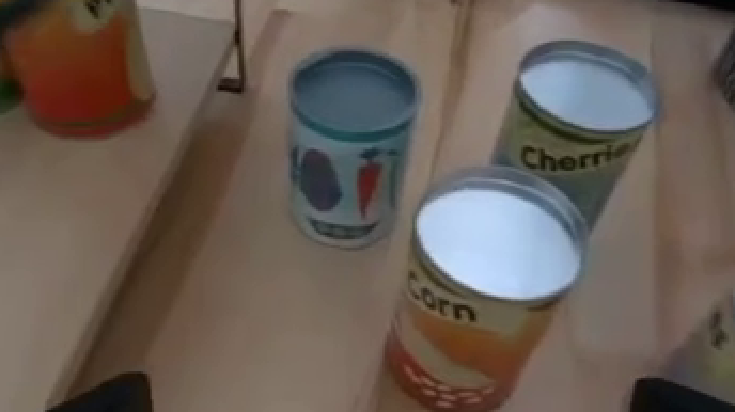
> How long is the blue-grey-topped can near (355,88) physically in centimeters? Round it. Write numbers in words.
Ten centimetres
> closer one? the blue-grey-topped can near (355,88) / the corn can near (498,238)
The corn can
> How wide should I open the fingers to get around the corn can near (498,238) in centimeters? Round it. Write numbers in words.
Six centimetres
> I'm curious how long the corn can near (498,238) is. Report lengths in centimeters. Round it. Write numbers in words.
Eleven centimetres
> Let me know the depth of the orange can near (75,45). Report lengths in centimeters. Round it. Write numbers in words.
Thirty-one centimetres
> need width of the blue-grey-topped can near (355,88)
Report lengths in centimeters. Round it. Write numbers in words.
Six centimetres
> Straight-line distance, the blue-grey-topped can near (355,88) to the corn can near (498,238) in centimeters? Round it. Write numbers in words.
Twelve centimetres
